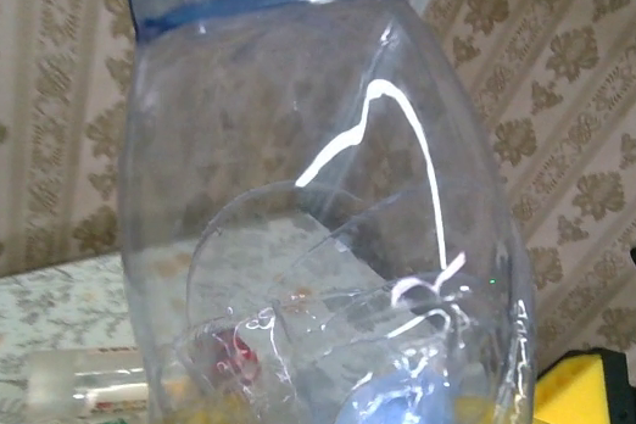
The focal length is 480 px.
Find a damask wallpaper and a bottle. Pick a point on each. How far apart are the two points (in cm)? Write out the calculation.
Damask wallpaper: at (587, 57), depth ≈ 62.6 cm
Bottle: at (73, 381), depth ≈ 39.2 cm
Offset across the image ≈ 66.1 cm
Depth offset = 62.6 − 39.2 = 23.4 cm
Straight-line distance = √(offset across the image² + depth offset²) = √(66.1² + 23.4²) = 70.1 cm
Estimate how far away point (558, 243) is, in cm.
69.8
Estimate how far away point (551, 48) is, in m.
0.65
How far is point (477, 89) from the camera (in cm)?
71.7
